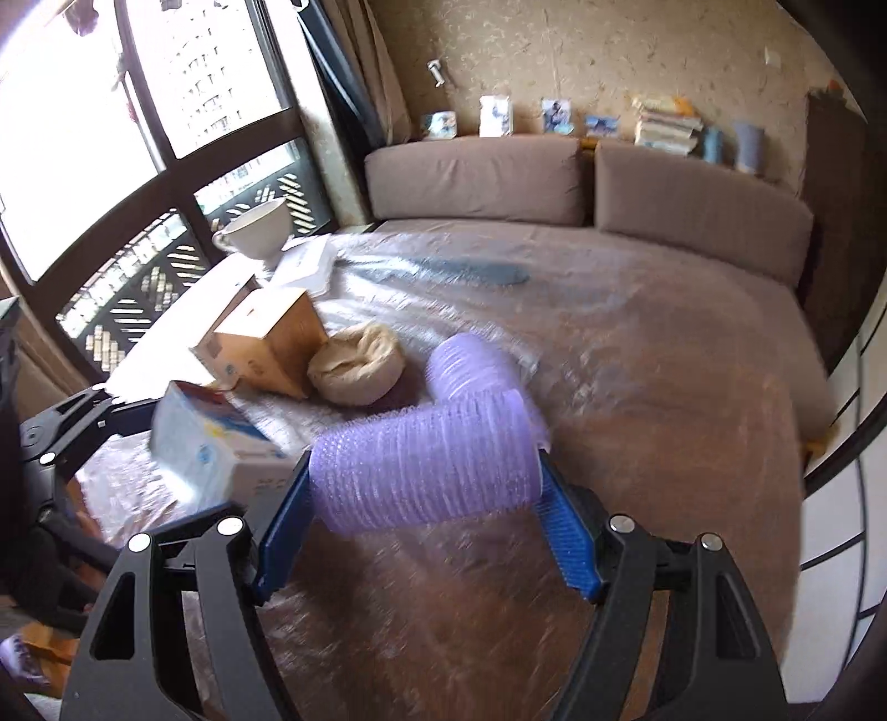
Query: Moving straight from the camera at a steady speed, which of the purple roller located at (463, 456) or the white teacup located at (260, 234) would be reached later?
Result: The white teacup
Query: With 12 o'clock as straight ahead, which is closer to the direction of the white teacup located at (260, 234) for a viewer at the camera looking where it looks: 3 o'clock or 9 o'clock?
Result: 9 o'clock
Query: Between the white teacup located at (260, 234) and the purple roller located at (463, 456), which has the larger pixel column number, counting from the image's left edge: the white teacup located at (260, 234) or the purple roller located at (463, 456)?
Result: The purple roller
Query: If a photographer sorted just the white teacup located at (260, 234) and the purple roller located at (463, 456) into near and far layers, would the purple roller located at (463, 456) go in the foreground or the background?
Result: The foreground
